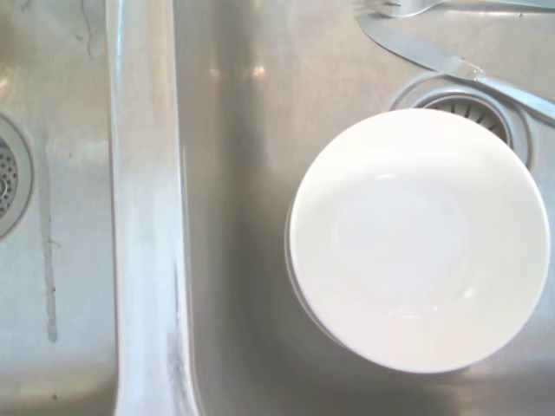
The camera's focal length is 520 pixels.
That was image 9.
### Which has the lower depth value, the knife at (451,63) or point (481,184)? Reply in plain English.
Out of the knife at (451,63) and point (481,184), closest to the camera is point (481,184).

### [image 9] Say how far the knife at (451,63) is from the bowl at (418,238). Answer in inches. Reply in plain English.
The knife at (451,63) and the bowl at (418,238) are 7 in apart.

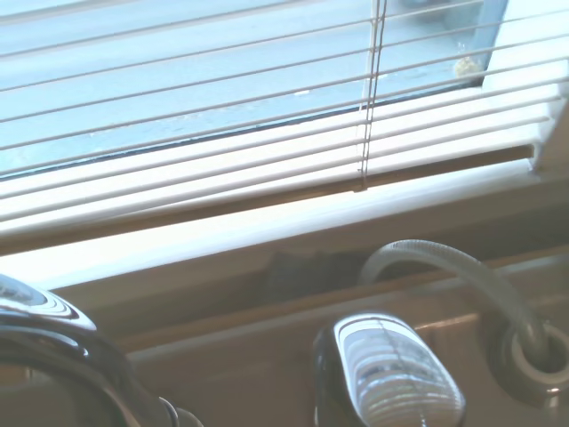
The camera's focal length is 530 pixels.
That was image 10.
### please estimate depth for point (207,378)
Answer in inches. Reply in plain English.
From the lens, point (207,378) is about 12 in away.

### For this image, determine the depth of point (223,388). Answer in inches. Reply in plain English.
Point (223,388) has a depth from the camera of 12 in.

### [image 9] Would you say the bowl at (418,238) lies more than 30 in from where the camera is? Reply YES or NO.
NO

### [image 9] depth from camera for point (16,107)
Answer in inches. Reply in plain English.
Relative to the camera, point (16,107) sits at a depth of 17 in.

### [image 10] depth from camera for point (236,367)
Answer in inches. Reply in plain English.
Point (236,367) is at a depth of 12 in.

